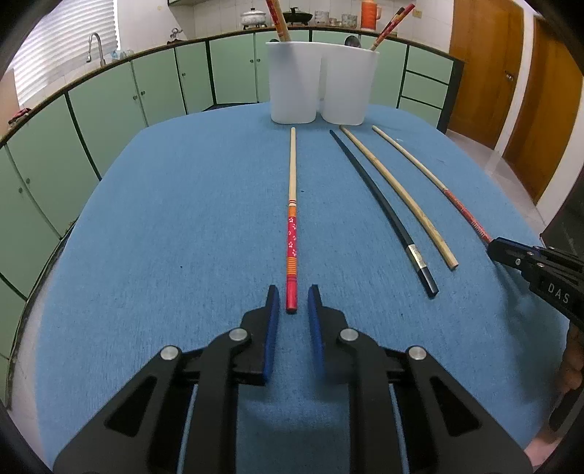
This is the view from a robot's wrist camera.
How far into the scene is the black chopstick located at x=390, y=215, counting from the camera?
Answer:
Depth: 0.167 m.
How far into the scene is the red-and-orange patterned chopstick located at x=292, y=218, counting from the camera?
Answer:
Depth: 0.162 m.
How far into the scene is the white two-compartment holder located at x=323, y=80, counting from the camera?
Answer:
Depth: 0.243 m.
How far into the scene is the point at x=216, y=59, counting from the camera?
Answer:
Depth: 1.442 m.
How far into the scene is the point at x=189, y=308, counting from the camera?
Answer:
Depth: 0.121 m.
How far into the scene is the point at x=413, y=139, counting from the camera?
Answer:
Depth: 0.278 m.
